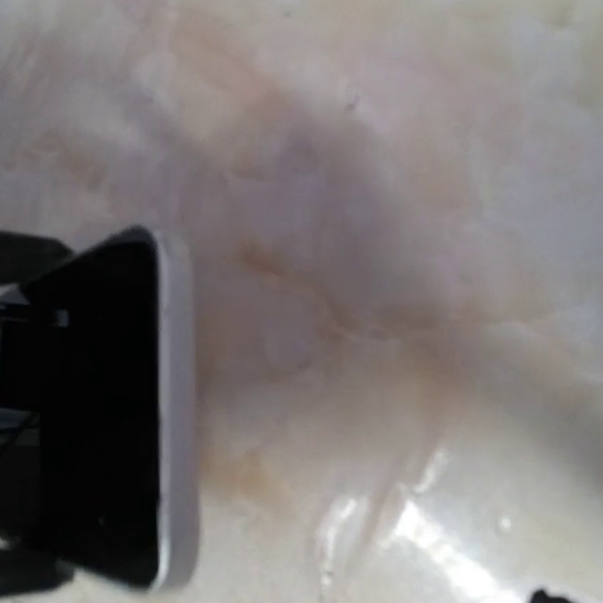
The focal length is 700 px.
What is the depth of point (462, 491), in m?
0.144
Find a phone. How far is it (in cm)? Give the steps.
Location: (76, 450)
Endpoints: (70, 260), (78, 565)
Apparent span = sqrt((78 - 70)**2 + (565 - 260)**2) = 305 px
Actual span ~ 6.9 cm
Depth = focal length * actual span / apparent span = 700 * 6.9 / 305 = 15.8 cm
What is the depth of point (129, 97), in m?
0.227
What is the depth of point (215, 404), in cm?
19.2
